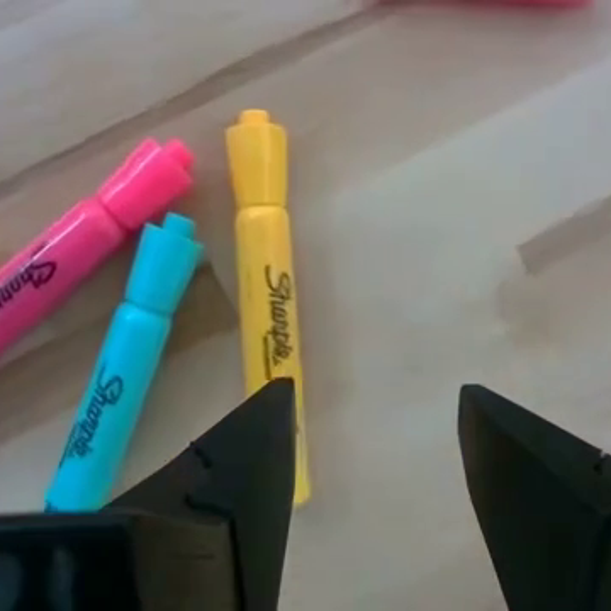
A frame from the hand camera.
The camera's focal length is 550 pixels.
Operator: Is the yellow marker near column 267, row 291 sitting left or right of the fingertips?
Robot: left
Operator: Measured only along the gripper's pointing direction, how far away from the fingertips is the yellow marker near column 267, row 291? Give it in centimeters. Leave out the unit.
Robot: 5.6
